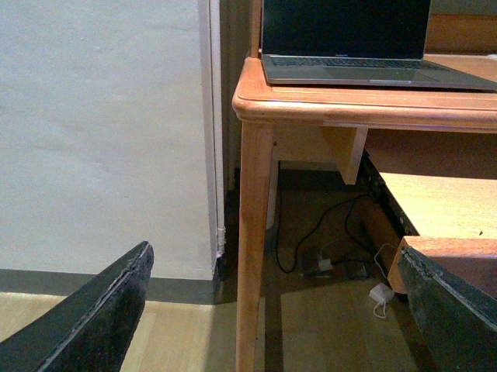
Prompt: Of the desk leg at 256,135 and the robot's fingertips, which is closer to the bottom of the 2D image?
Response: The robot's fingertips are nearer the bottom of the 2D image than the desk leg at 256,135.

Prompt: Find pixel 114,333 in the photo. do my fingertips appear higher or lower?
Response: The fingertips are higher in the photo.

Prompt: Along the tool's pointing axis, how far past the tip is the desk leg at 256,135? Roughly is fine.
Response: 11in ahead.

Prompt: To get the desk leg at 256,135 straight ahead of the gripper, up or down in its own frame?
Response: Shift down.

